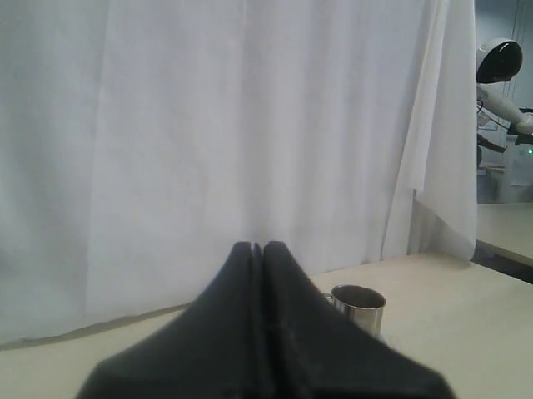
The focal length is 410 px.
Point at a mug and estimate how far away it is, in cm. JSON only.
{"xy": [361, 303], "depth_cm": 68.0}
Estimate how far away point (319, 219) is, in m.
0.902
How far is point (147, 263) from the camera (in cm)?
68.1
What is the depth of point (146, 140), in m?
0.645
